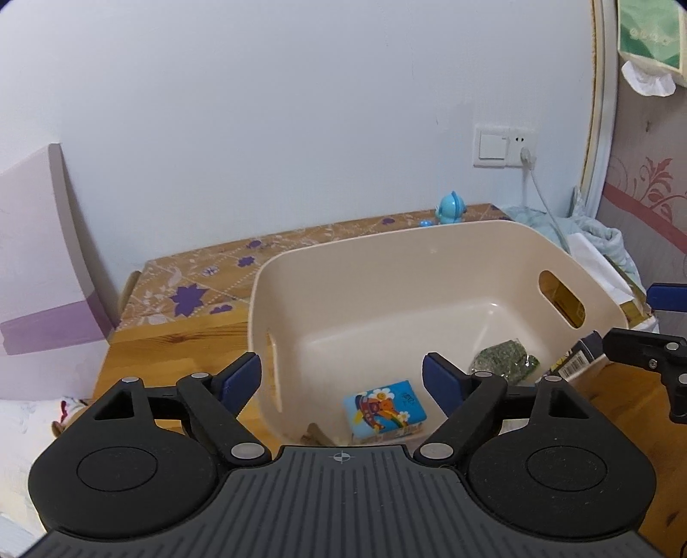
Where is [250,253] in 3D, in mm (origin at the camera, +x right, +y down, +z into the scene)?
(-159, -50, 534)

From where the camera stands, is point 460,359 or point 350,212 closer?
point 460,359

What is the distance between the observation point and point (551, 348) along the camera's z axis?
0.292 m

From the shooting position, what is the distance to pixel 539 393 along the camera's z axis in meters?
0.079

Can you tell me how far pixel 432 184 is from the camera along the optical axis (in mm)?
600

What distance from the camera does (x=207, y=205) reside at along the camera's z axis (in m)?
0.525

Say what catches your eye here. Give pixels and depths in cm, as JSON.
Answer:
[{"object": "bin", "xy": [430, 275], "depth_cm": 35.0}, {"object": "wooden table", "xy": [172, 348], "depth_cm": 36.3}]

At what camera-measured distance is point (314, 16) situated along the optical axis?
37.5 cm

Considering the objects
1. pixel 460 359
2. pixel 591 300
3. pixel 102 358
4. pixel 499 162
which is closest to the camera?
pixel 591 300

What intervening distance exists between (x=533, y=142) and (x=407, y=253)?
52.3cm

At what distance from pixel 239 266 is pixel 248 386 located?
411 millimetres

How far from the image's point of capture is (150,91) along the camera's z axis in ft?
1.245

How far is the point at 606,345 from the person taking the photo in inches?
5.09

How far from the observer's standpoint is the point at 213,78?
1.316ft

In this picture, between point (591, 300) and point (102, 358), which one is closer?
point (591, 300)

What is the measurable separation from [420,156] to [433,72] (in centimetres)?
16.7

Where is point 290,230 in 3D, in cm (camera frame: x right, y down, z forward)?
(-10.0, -9.6, 59.2)

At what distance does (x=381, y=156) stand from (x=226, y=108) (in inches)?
11.17
